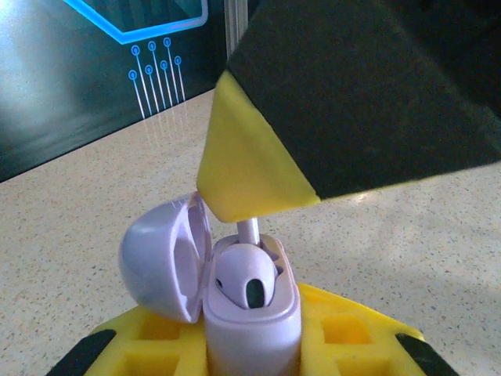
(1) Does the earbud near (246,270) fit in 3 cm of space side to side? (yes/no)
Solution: yes
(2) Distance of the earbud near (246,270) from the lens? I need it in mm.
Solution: 58
